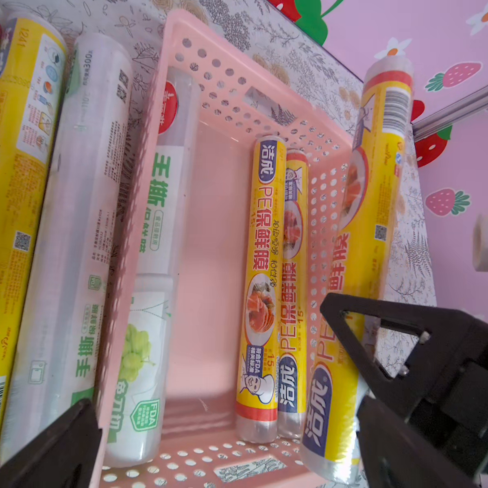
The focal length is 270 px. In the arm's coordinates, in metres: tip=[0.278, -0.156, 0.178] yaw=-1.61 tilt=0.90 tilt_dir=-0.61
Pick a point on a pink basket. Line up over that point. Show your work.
Pink basket: pixel (202, 449)
Going straight down, the gripper lands at: (137, 368)
Gap right in the image ≈ 0.068 m
Gap up in the image ≈ -0.068 m
Image right, in the arm's axes = (cos(yaw), sin(yaw)) = (cos(-1.61), sin(-1.61)) = (-0.039, -0.999)
Image up, in the arm's axes = (-sin(yaw), cos(yaw)) = (0.999, -0.039)
Move = gap right · image right + gap up · image up = 0.068 · (-0.039, -0.999) + (-0.068) · (0.999, -0.039) = (-0.071, -0.065) m
New position = tip + move = (0.278, -0.156) + (-0.071, -0.065) = (0.207, -0.221) m
Distance to move = √((-0.071)² + (-0.065)²) = 0.096 m
Lined up before the move (within 0.02 m)? 0.096 ≥ 0.02, so no
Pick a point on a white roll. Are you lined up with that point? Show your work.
White roll: pixel (53, 377)
Going straight down, the gripper lands at: (137, 368)
Gap right in the image ≈ -0.049 m
Gap up in the image ≈ -0.002 m
Image right, in the arm's axes = (cos(yaw), sin(yaw)) = (cos(-1.61), sin(-1.61)) = (-0.039, -0.999)
Image up, in the arm's axes = (-sin(yaw), cos(yaw)) = (0.999, -0.039)
Move = gap right · image right + gap up · image up = -0.049 · (-0.039, -0.999) + (-0.002) · (0.999, -0.039) = (0.000, 0.049) m
New position = tip + move = (0.278, -0.156) + (0.000, 0.049) = (0.278, -0.107) m
Distance to move = √(0.000² + 0.049²) = 0.049 m
Lined up (within 0.02 m)? 0.049 ≥ 0.02, so no
